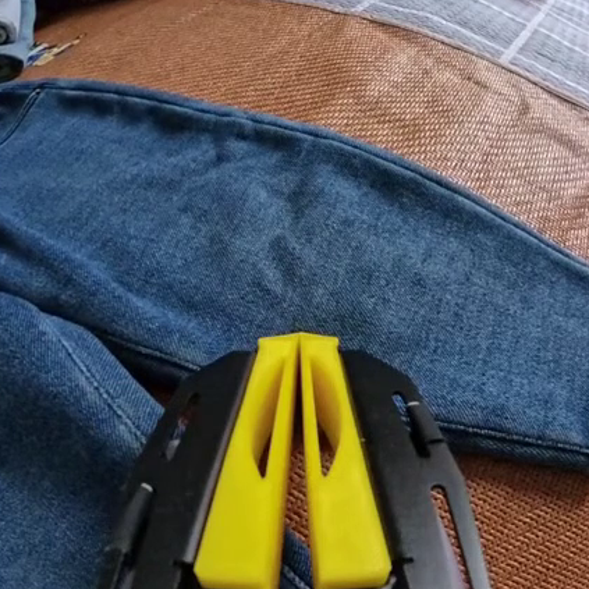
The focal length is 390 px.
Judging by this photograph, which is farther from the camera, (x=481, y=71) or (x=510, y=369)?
(x=481, y=71)

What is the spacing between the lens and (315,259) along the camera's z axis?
1.035ft

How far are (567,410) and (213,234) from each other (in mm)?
316

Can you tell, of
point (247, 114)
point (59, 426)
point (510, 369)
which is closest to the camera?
point (59, 426)

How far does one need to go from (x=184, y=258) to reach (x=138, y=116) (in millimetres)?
241

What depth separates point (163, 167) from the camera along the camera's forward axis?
389mm

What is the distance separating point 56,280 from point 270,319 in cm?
17.5

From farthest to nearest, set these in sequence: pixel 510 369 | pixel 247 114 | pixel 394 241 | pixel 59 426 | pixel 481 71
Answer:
1. pixel 481 71
2. pixel 247 114
3. pixel 394 241
4. pixel 510 369
5. pixel 59 426

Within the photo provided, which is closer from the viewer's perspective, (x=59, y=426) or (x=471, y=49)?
(x=59, y=426)

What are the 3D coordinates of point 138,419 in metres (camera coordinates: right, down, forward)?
(-0.096, 0.074, 0.221)

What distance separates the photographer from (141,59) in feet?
1.84

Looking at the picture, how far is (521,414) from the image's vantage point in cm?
23.9

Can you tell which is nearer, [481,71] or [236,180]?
[236,180]

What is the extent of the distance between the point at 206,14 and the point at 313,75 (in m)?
0.34

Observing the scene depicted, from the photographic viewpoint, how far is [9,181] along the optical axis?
389 mm

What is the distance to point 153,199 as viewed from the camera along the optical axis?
1.186ft

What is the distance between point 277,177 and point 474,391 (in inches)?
10.12

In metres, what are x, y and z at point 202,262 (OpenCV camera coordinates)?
(-0.074, -0.027, 0.315)

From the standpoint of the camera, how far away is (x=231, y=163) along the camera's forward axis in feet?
1.26

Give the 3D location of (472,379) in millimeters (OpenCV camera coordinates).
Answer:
(127, 58, 256)

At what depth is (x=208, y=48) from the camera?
0.57 metres

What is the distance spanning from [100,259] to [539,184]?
464 millimetres

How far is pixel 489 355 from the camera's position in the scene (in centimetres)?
26.9
